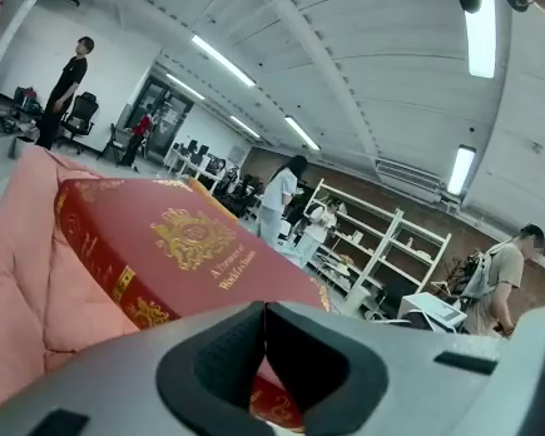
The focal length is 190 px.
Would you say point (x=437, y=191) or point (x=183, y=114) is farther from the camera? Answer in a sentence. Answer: Seen from the camera, of point (x=437, y=191) and point (x=183, y=114) the further one is point (x=183, y=114).
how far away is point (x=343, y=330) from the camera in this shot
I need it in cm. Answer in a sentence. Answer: Along the camera's viewing axis, point (x=343, y=330) is 7 centimeters out.
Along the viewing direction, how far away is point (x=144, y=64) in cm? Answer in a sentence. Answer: The camera sees point (x=144, y=64) at a depth of 266 centimeters.
